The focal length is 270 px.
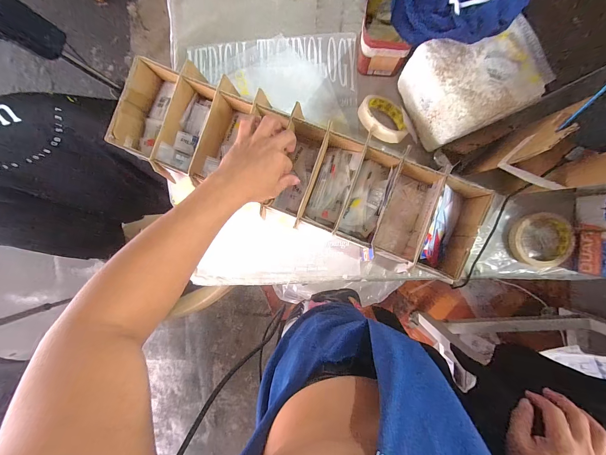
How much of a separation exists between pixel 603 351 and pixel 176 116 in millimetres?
1609

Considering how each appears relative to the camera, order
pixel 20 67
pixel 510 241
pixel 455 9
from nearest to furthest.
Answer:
pixel 455 9
pixel 510 241
pixel 20 67

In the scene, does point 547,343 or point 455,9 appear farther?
point 547,343

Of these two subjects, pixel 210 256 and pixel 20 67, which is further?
pixel 20 67

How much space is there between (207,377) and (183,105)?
1.35 metres

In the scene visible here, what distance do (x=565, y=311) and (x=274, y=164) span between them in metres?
1.49

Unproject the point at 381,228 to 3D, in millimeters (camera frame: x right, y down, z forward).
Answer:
(144, 2, 491)

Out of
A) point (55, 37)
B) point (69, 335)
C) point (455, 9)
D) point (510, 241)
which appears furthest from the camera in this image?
point (55, 37)

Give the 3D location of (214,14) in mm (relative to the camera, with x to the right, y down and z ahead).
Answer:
(-172, -415, 524)

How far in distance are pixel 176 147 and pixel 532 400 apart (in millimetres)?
686

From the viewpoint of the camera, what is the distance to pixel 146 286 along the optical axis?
0.870 feet

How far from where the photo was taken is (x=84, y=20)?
1.51 m

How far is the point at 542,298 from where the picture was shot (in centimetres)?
124.0

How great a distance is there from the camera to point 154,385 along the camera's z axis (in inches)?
54.96

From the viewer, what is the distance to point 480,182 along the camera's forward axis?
517 millimetres

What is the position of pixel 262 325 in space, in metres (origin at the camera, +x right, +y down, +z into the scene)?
(-0.198, 0.474, 1.306)

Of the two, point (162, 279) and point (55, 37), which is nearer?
point (162, 279)

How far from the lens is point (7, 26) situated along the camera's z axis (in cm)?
49.1

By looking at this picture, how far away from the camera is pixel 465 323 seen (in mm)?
1192

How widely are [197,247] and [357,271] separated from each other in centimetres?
30.0

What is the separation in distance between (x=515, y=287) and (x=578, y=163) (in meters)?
1.25

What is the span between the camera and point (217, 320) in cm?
134.2

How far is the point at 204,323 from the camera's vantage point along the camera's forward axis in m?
1.35
